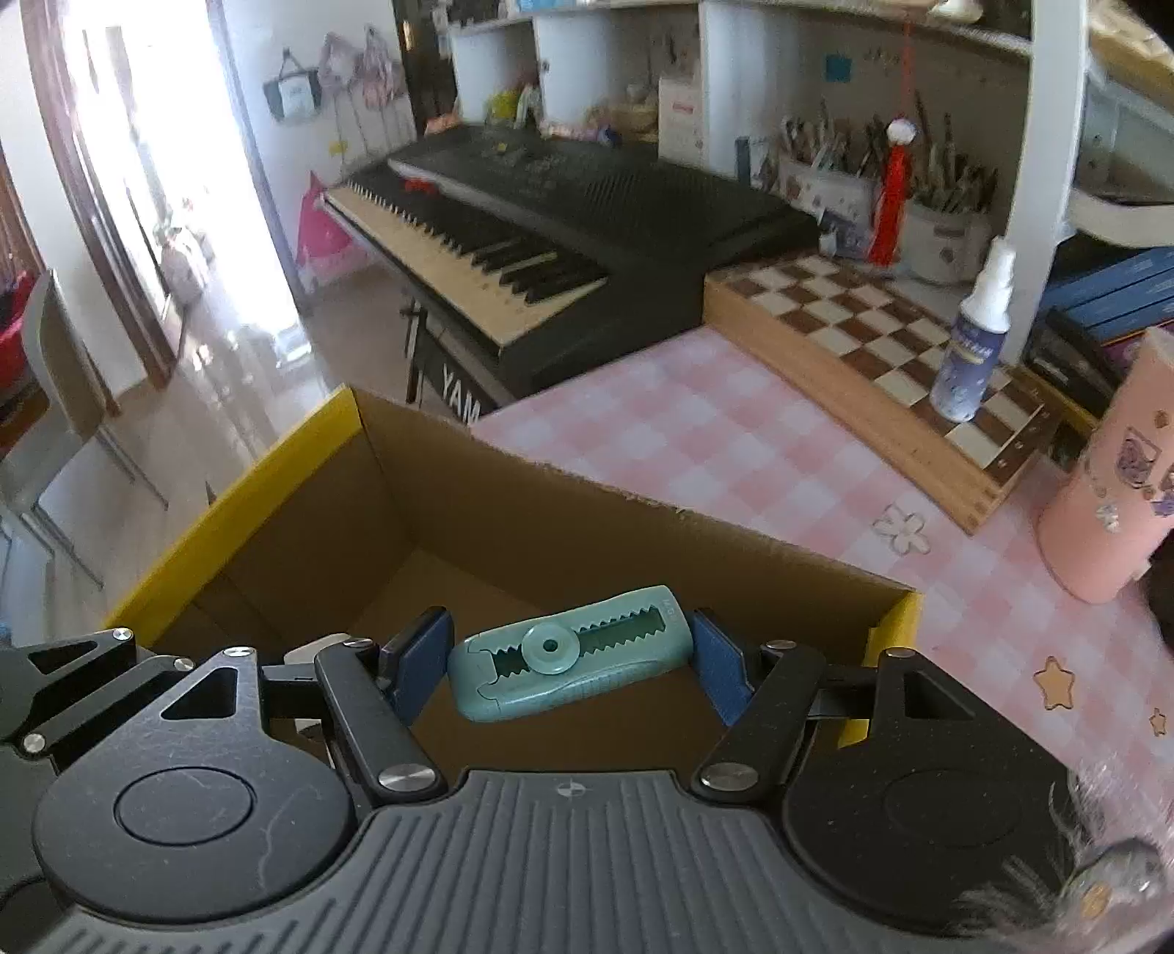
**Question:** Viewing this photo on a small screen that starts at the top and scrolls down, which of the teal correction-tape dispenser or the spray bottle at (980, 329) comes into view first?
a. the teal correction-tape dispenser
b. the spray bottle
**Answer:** b. the spray bottle

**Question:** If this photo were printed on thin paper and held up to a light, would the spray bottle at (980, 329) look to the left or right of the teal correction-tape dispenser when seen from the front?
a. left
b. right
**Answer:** b. right

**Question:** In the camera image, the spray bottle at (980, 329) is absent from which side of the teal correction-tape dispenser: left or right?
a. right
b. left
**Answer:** b. left

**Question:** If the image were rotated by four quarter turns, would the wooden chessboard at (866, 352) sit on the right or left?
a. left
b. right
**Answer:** b. right

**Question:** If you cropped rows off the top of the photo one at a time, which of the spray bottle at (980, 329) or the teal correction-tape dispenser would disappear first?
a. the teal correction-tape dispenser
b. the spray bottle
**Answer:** b. the spray bottle

